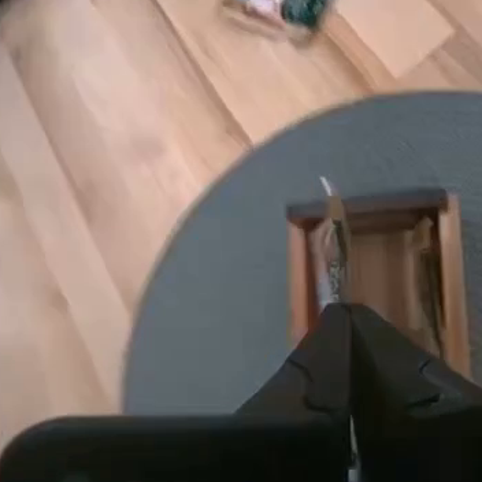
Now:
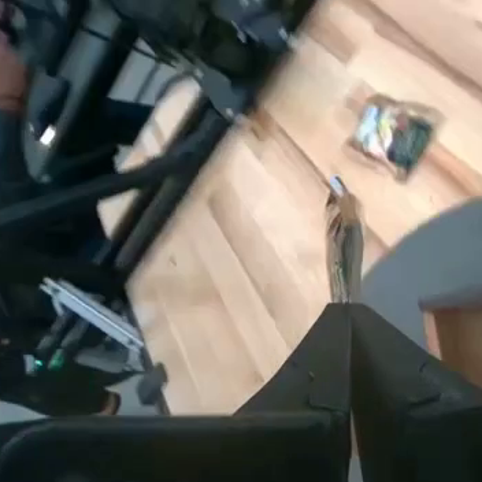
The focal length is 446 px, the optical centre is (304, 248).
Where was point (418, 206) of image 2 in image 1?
[301, 95]
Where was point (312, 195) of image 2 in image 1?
[161, 58]
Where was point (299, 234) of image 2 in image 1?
[137, 114]
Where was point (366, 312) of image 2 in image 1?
on the gripper
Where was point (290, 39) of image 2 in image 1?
out of view
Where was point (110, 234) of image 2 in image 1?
out of view
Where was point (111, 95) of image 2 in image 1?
out of view
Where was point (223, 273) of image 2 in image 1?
[24, 154]
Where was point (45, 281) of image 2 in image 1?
out of view
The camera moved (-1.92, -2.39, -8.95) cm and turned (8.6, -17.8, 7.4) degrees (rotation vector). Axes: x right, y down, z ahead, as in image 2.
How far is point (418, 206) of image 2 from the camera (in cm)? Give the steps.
In image 1: (301, 95)
Lens distortion: small
Corrected for the turn = (301, 95) rotated by (-8.6, 17.8, -7.4) degrees = (425, 155)
Disparity in y = 155 - 206 = -51 px
Pixels from centre = 155 - 248 = -93 px
Depth = (focal length · move down - pixels from centre · move ahead) / disparity = (446 · (-2.39) - (-93) · (-8.95)) / (-51) = (-1065.94 - 832.35) / (-51) = -1898.29 / (-51) = 37.2 cm
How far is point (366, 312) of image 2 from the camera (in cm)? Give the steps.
In image 1: it moves with the camera, so can't triangulate
Depth ≈ 9.9 cm
